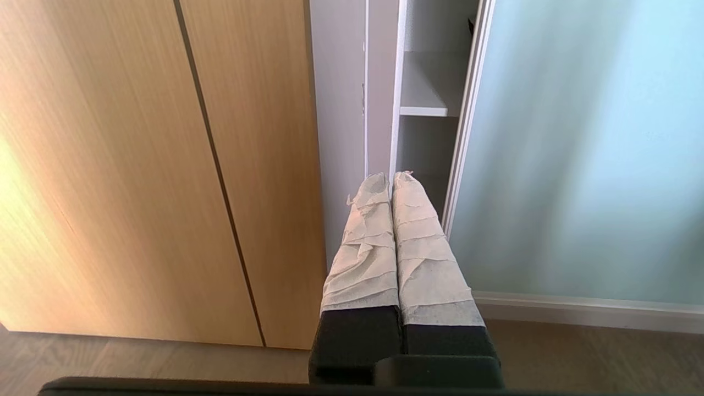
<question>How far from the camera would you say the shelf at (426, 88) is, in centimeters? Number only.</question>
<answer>88.2</answer>
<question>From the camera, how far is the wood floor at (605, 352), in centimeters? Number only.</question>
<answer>90.0</answer>
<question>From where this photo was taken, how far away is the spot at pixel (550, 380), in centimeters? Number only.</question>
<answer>84.8</answer>
